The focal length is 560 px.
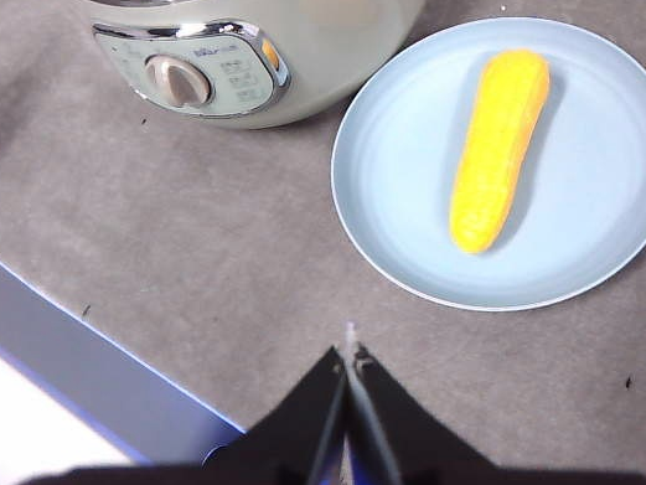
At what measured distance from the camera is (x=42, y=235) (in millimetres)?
439

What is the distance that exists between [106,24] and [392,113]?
0.184 meters

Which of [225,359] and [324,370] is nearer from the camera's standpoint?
[324,370]

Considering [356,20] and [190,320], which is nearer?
[356,20]

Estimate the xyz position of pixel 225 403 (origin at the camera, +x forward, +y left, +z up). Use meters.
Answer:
(0.342, 0.059, -0.098)

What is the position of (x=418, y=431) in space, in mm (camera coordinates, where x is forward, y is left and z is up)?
(88, -15, -30)

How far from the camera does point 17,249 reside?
44.0 cm

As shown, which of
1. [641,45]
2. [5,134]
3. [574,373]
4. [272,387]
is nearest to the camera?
[574,373]

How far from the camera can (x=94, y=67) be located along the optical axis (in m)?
0.501

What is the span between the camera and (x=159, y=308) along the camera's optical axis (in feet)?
1.256

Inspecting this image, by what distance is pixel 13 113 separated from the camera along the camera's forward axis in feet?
1.661

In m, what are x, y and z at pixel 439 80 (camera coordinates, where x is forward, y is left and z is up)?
(0.383, -0.080, 0.112)

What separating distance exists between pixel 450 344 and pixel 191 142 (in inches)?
9.86

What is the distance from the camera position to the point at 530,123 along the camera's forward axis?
328mm

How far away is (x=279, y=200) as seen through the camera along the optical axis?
0.391m

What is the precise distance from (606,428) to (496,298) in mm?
85

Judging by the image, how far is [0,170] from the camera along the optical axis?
481mm

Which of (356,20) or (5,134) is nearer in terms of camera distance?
(356,20)

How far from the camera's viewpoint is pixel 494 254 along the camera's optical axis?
32.6 cm

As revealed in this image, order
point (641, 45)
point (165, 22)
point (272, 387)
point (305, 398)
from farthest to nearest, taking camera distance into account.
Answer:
point (641, 45) > point (272, 387) > point (165, 22) > point (305, 398)

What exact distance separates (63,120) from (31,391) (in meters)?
0.225

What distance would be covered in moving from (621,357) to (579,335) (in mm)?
23

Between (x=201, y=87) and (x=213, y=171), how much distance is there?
84 millimetres
